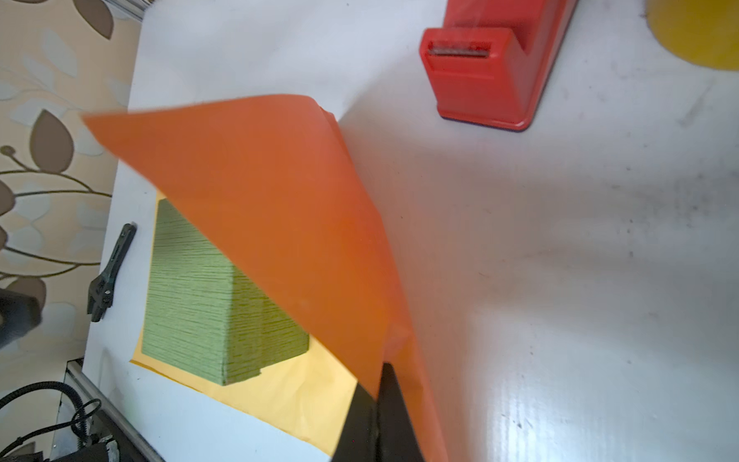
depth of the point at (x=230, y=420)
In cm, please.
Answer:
I'd estimate 29 cm.
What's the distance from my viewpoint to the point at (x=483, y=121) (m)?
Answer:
0.17 m or so.
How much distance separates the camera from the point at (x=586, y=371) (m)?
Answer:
About 0.14 m from the camera.
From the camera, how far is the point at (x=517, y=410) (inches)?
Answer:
Depth: 6 in.
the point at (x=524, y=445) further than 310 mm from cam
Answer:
No
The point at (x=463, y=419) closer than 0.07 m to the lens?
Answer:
No
